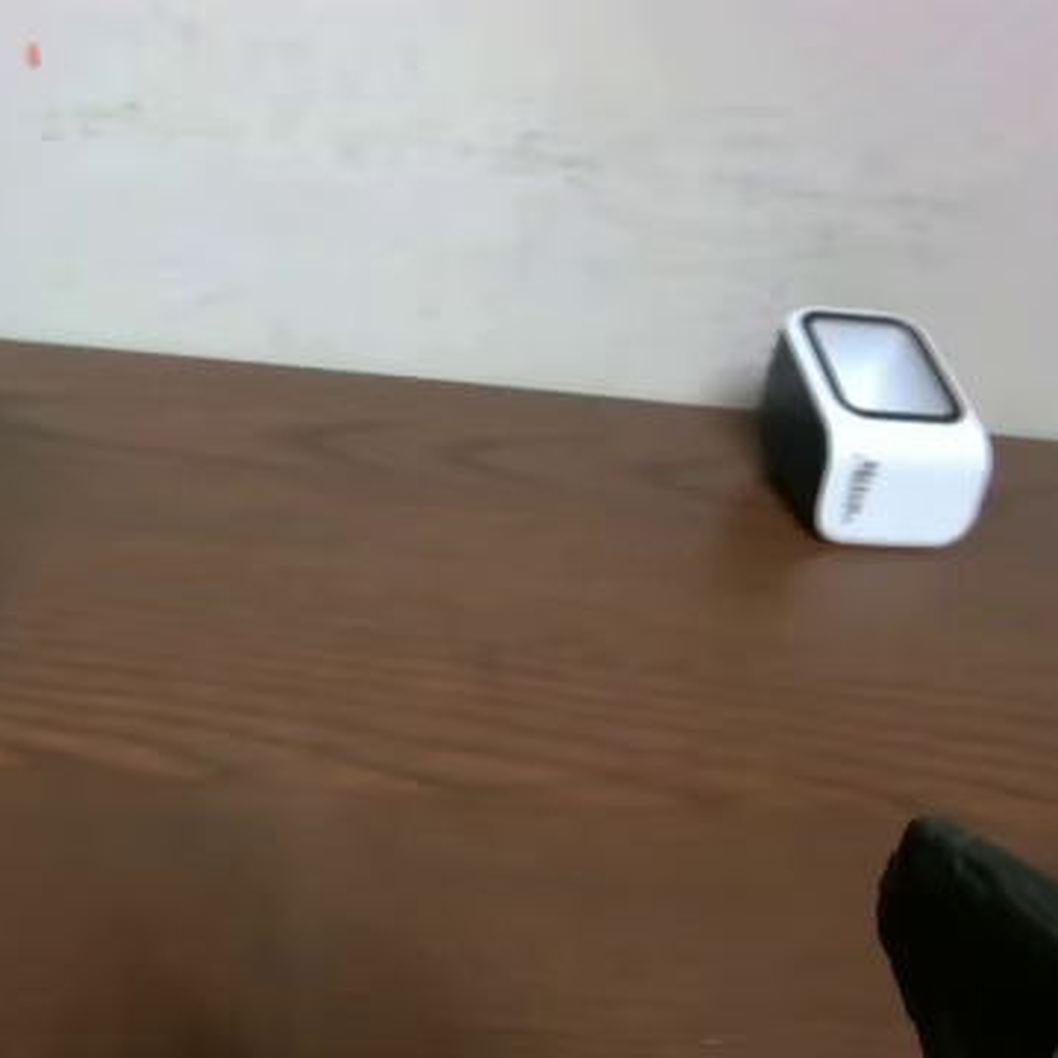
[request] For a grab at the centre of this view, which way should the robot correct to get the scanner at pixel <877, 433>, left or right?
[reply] Right
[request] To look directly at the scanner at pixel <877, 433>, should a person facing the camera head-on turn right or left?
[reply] Left
